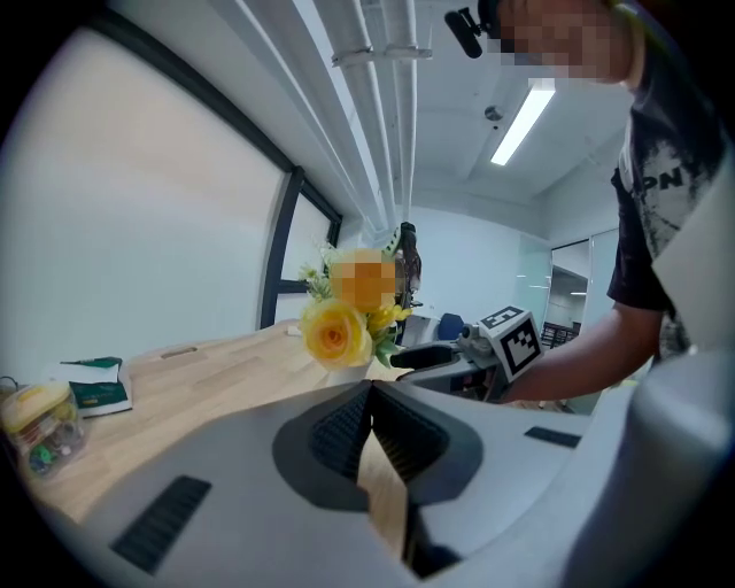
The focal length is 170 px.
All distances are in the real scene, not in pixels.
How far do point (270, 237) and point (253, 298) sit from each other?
442 mm

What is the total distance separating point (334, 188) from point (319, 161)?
362mm

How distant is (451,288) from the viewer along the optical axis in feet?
8.497

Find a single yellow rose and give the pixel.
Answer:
[337, 332]

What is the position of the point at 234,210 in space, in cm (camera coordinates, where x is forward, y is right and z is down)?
(77.3, -74.2, -46.7)

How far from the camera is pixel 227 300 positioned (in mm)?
869

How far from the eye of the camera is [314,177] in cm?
117.6

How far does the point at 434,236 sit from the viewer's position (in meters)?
2.637

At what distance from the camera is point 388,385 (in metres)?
0.100

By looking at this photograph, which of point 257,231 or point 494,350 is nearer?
point 494,350

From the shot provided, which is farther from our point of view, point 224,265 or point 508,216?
point 508,216

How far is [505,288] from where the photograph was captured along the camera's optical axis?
243.8cm

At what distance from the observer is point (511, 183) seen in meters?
2.217

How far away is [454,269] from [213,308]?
114.72 inches

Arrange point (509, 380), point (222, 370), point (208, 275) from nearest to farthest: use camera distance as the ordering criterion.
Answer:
1. point (509, 380)
2. point (222, 370)
3. point (208, 275)

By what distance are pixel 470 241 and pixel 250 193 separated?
2.932 meters

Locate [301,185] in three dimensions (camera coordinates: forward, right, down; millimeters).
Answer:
(1136, -500, -822)

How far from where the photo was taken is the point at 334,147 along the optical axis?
1.002 meters
